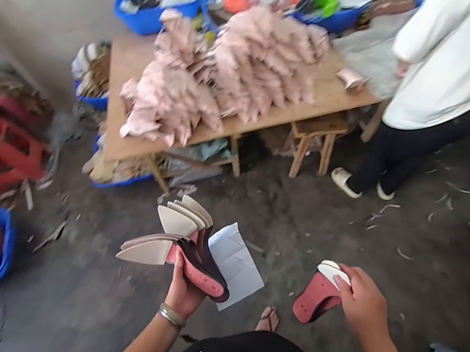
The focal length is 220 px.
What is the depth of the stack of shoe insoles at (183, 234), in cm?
54.3
